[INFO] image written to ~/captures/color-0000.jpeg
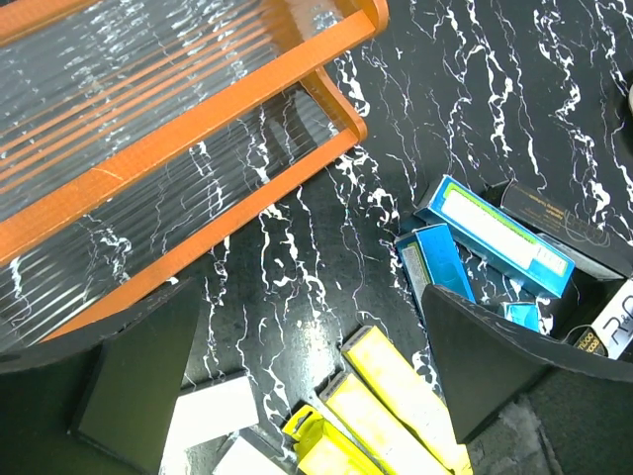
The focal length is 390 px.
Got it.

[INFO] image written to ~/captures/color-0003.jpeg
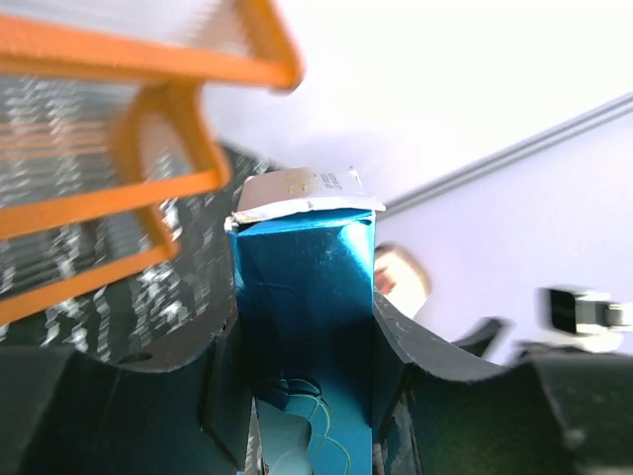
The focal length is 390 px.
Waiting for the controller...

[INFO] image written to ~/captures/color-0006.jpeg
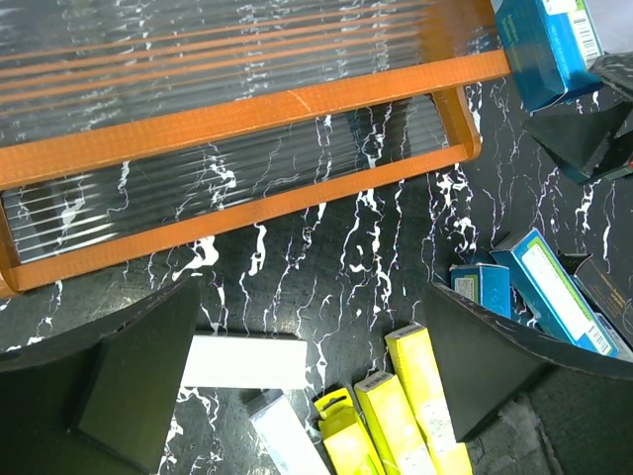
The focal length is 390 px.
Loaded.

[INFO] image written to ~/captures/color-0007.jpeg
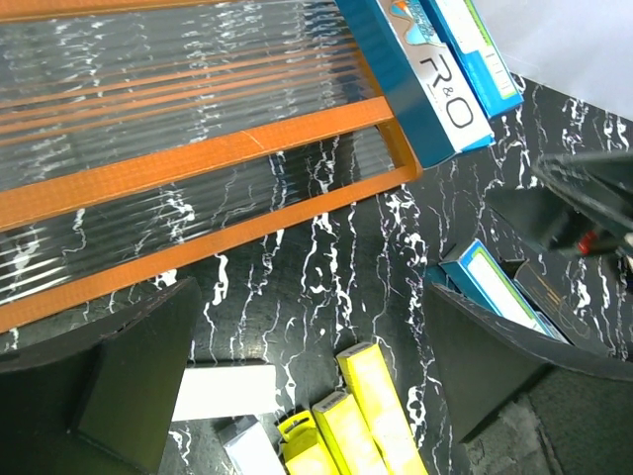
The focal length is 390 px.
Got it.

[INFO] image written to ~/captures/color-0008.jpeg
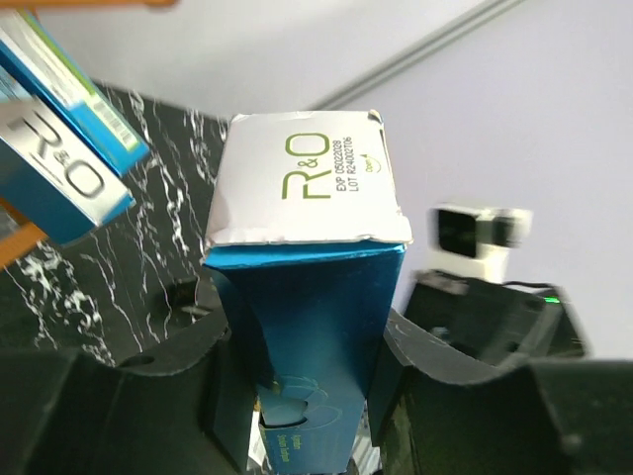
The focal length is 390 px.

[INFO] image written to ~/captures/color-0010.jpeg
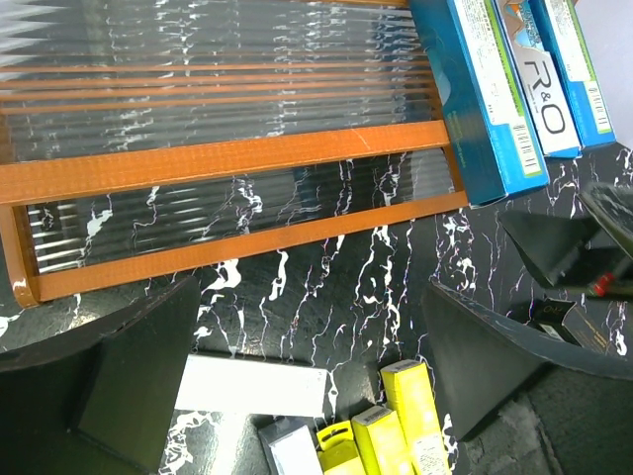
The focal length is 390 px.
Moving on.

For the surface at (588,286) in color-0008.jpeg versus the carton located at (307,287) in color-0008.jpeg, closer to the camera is the carton located at (307,287) in color-0008.jpeg.
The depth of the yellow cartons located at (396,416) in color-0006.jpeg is 38.0 centimeters.
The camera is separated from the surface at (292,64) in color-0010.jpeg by 44.6 centimeters.
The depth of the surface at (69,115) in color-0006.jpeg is 36.1 centimeters.
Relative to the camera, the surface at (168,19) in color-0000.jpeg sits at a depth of 44.1 centimeters.
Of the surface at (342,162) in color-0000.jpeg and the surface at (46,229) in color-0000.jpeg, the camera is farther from the surface at (342,162) in color-0000.jpeg.
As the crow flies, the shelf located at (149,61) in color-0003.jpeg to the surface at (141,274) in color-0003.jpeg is 33.0 centimeters.
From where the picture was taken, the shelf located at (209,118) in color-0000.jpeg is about 26.5 centimeters away.
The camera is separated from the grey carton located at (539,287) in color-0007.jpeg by 50.0 centimeters.
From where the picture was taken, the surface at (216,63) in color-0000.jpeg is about 44.1 centimeters away.
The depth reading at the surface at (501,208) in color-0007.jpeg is 36.4 centimeters.
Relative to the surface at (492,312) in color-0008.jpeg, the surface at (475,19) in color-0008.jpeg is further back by 52.0 centimeters.
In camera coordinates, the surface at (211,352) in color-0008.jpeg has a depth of 7.8 centimeters.
